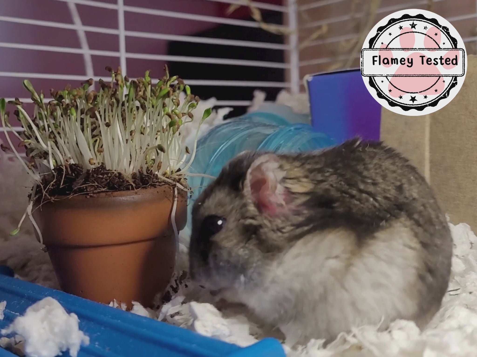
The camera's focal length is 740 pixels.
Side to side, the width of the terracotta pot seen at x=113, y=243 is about 0.039 metres.
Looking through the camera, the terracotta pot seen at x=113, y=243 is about 0.225 metres away.
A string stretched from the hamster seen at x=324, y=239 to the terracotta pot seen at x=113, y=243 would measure 0.064 metres.
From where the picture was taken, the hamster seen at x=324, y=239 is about 0.216 metres away.
